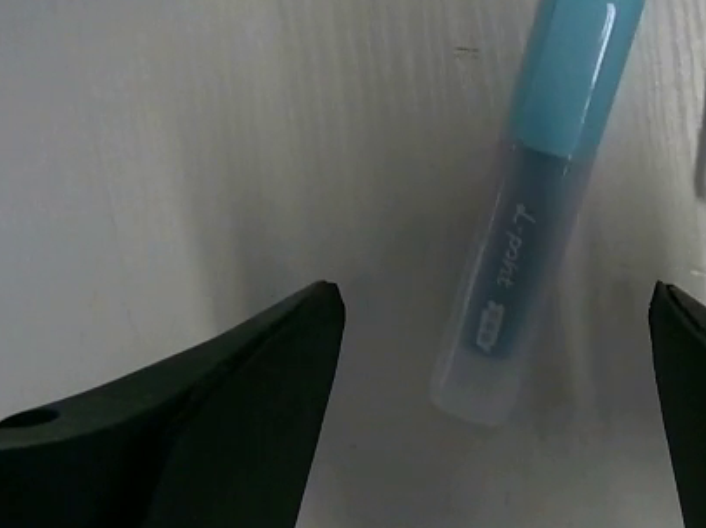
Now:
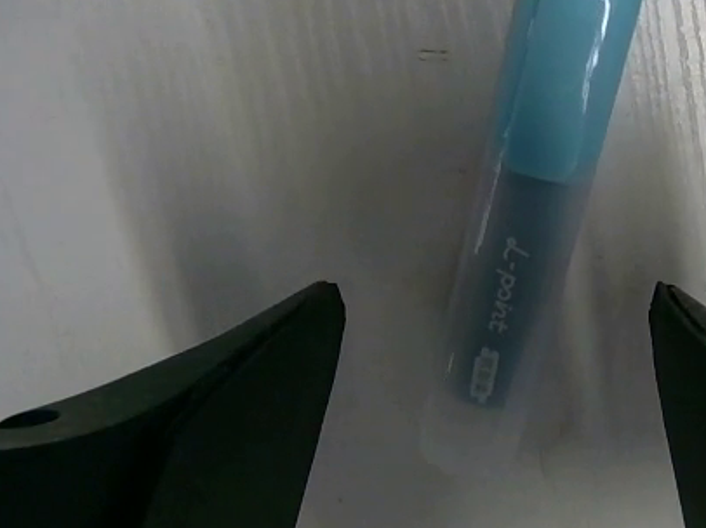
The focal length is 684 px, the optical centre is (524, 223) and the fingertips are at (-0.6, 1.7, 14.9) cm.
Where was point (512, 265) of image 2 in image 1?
[520, 229]
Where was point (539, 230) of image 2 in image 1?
[546, 200]
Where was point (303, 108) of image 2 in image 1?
[354, 93]
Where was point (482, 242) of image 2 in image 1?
[496, 210]
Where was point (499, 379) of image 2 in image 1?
[504, 331]
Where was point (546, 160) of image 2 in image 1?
[555, 137]
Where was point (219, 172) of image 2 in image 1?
[278, 159]
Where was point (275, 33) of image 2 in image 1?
[336, 30]
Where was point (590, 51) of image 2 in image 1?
[597, 50]
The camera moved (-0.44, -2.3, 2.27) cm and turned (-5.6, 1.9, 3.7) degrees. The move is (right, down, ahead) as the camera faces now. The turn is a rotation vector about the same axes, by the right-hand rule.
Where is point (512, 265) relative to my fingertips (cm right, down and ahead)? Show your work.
Same point in image 1: (520, 229)
Lens distortion: small
With the camera's turn undone = (520, 229) rotated by (5.6, -1.9, -3.7) degrees = (495, 163)
Shift in y = 163 - 265 = -102 px
Pixels from centre = 163 - 223 = -60 px
Depth = (focal length * move down - pixels from centre * move ahead) / shift = (684 * (-2.3) - (-60) * 2.27) / (-102) = (-1573.2 - (-136.2)) / (-102) = -1437 / (-102) = 14.1 cm
Right of the camera = (x - centre x) * depth / focal length = (512 - 524) * 14.1 / 684 = -0.2 cm
Down from the camera = (y - centre y) * depth / focal length = (265 - 223) * 14.1 / 684 = 0.9 cm
Offset = (right, down, depth) - fingertips = (-0.2, 0.9, 14.1) - (-0.6, 1.7, 14.9) = (0.4, -0.8, -0.8) cm
If I closed now, would that point be between the fingertips? maybe
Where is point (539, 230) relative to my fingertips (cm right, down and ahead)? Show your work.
Same point in image 1: (546, 200)
Lens distortion: small
With the camera's turn undone = (546, 200) rotated by (5.6, -1.9, -3.7) degrees = (520, 132)
Shift in y = 132 - 230 = -98 px
Pixels from centre = 132 - 223 = -91 px
Depth = (focal length * move down - pixels from centre * move ahead) / shift = (684 * (-2.3) - (-91) * 2.27) / (-98) = (-1573.2 - (-206.57)) / (-98) = -1366.63 / (-98) = 13.9 cm
Right of the camera = (x - centre x) * depth / focal length = (539 - 524) * 13.9 / 684 = 0.3 cm
Down from the camera = (y - centre y) * depth / focal length = (230 - 223) * 13.9 / 684 = 0.1 cm
Offset = (right, down, depth) - fingertips = (0.3, 0.1, 13.9) - (-0.6, 1.7, 14.9) = (0.9, -1.6, -1.0) cm
If I closed now, would that point be between the fingertips? maybe
